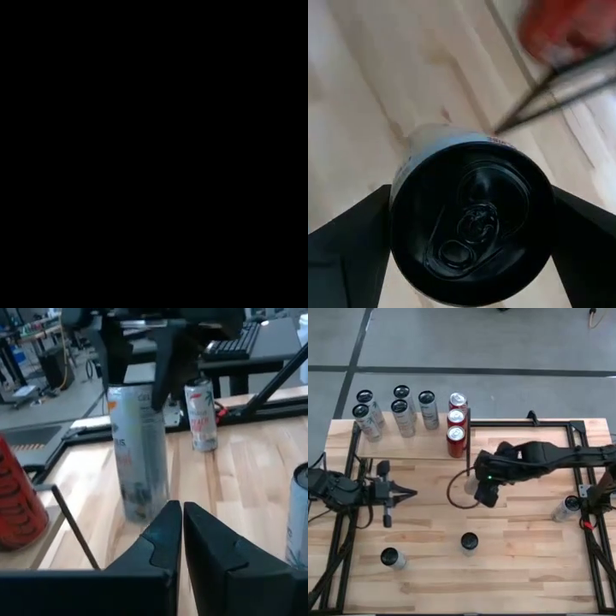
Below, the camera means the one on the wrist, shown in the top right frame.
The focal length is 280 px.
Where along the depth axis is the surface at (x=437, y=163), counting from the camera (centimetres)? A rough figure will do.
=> 8 centimetres
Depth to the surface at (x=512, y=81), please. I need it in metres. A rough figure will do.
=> 0.38 metres
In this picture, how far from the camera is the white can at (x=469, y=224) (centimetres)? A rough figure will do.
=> 9 centimetres
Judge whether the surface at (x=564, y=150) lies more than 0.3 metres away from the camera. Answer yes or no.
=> yes
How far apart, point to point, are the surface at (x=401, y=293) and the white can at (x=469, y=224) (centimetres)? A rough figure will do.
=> 28 centimetres
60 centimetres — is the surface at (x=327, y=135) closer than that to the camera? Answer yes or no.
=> yes
